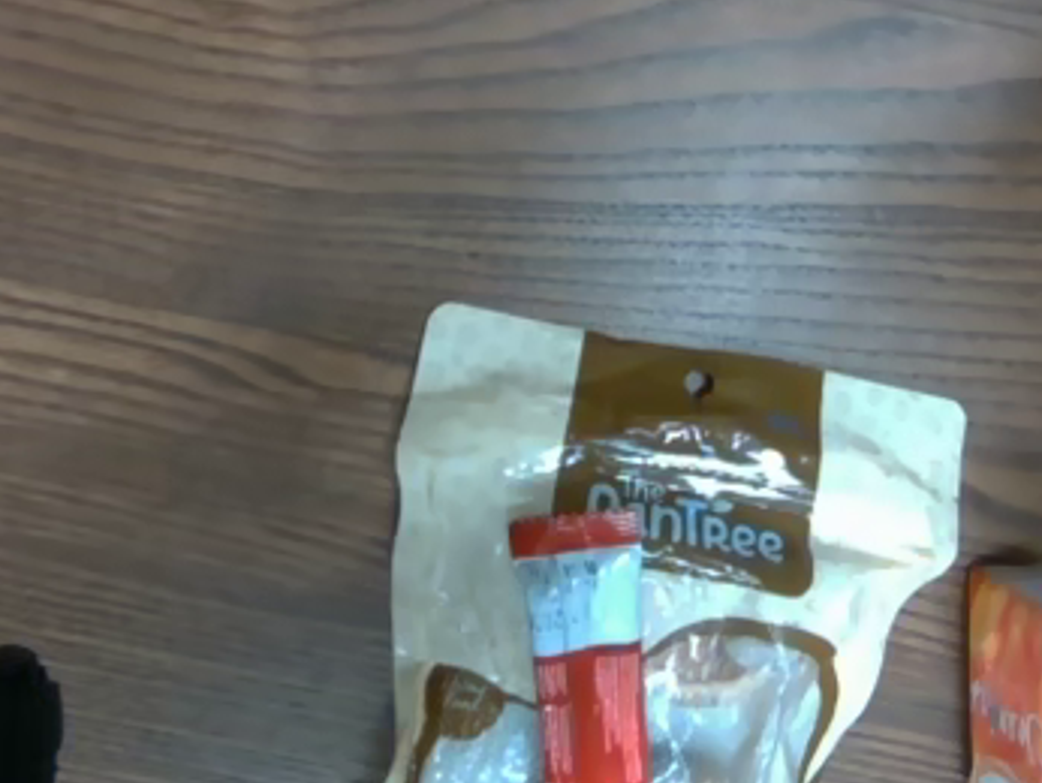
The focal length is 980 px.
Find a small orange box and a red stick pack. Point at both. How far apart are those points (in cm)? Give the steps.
Small orange box: at (1034, 715), depth ≈ 24.4 cm
Red stick pack: at (582, 688), depth ≈ 24.7 cm
Difference across the image ≈ 11.4 cm
Depth difference = 24.7 - 24.4 = 0.3 cm
Distance = sqrt(difference across the image^2 + depth difference^2) = sqrt(11.4^2 + 0.3^2) = 11.4 cm
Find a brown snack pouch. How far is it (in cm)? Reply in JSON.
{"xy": [694, 492], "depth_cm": 26.0}
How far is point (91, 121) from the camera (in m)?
0.272
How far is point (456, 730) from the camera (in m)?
0.268
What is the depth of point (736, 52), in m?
0.275
